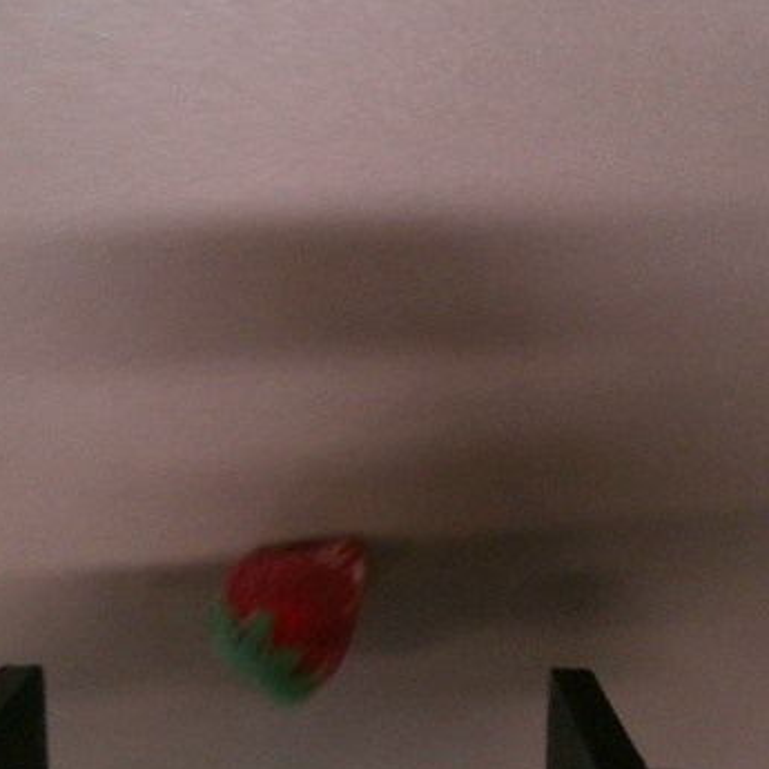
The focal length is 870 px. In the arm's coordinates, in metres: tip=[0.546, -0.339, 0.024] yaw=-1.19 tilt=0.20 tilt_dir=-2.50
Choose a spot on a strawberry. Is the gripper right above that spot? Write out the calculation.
Strawberry: pixel (288, 607)
Going straight down, the gripper lands at: (298, 672)
Gap right in the picture ~ -0.002 m
Gap up in the picture ~ 0.012 m
Picture right, in the arm's axes = (cos(yaw), sin(yaw)) = (cos(-1.19), sin(-1.19)) = (0.372, -0.928)
Picture up, in the arm's axes = (-sin(yaw), cos(yaw)) = (0.928, 0.372)
Move = gap right * picture right + gap up * picture up = -0.002 * (0.372, -0.928) + 0.012 * (0.928, 0.372) = (0.010, 0.006) m
New position = tip + move = (0.546, -0.339) + (0.010, 0.006) = (0.556, -0.333) m
Length of the move = sqrt(0.010**2 + 0.006**2) = 0.012 m
Lined up (within 0.02 m)? 0.012 < 0.02, so yes
